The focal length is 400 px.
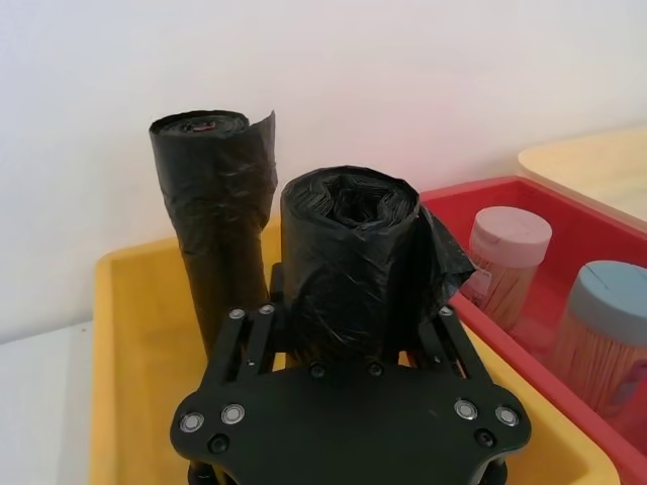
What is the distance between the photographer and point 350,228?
0.370 ft

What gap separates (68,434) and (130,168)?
0.173m

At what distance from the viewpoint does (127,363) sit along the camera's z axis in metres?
0.231

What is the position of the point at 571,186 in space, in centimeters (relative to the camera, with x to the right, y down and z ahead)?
(30.9, -7.1, 49.0)

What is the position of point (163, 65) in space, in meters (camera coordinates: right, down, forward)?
(-0.100, -0.112, 0.248)

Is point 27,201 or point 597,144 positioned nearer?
point 27,201

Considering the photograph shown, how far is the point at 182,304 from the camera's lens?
31.1 centimetres

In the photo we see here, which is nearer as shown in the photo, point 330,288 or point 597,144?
point 330,288

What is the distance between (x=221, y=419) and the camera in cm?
10.4

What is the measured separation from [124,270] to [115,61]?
5.41 inches

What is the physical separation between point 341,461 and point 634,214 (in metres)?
0.582

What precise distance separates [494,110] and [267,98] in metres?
0.255

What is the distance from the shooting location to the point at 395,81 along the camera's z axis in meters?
0.338

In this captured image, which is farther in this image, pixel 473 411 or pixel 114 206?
pixel 114 206

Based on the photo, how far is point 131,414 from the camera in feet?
0.668

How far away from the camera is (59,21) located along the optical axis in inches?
8.47

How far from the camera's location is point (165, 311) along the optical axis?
0.306 m

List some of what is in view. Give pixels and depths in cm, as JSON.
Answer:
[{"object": "bag", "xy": [349, 253], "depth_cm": 11.5}]
